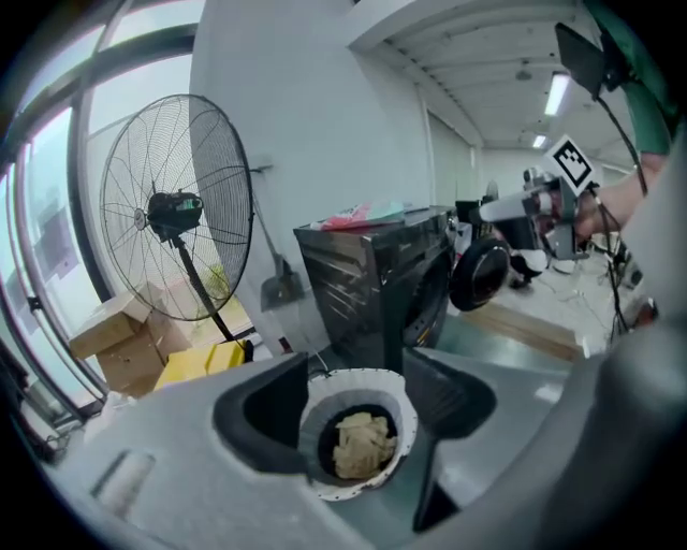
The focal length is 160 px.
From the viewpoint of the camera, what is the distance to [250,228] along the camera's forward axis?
387 mm

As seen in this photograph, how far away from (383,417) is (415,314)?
498 millimetres

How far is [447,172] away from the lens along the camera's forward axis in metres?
2.325

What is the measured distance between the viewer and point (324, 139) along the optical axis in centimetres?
88.0

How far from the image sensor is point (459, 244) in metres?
1.507

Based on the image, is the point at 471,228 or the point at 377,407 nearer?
the point at 377,407

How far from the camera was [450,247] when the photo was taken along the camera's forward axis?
0.643 metres

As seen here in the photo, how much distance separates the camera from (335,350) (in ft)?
3.283

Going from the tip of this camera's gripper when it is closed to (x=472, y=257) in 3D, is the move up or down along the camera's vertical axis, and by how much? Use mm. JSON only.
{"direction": "up", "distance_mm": 123}

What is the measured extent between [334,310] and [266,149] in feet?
3.036

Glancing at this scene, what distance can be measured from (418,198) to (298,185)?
139.6 cm

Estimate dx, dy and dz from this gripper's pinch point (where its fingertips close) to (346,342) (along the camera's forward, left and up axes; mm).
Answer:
(636, 33, -289)

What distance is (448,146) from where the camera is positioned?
2243 mm

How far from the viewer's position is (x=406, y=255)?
421 millimetres

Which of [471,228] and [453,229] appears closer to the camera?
[453,229]

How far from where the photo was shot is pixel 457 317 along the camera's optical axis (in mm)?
1145

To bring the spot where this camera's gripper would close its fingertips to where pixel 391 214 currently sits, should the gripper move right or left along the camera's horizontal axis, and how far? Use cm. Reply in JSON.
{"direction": "right", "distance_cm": 9.7}

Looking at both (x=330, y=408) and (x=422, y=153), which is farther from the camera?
(x=422, y=153)

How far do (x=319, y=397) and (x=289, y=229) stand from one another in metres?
0.866

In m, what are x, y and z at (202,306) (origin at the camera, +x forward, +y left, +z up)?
(0.484, 0.571, -0.135)

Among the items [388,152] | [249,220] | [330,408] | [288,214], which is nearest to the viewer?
[249,220]

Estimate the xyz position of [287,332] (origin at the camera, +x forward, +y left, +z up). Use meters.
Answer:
(0.862, 0.369, -0.351)

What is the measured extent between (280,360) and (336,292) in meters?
0.521

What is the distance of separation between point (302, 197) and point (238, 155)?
24.05 inches

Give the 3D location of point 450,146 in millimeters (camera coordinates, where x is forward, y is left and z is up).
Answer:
(2302, -1858, 2352)

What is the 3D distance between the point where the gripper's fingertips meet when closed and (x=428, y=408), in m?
0.059

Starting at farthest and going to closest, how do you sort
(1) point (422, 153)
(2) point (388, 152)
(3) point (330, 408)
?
1. (1) point (422, 153)
2. (2) point (388, 152)
3. (3) point (330, 408)
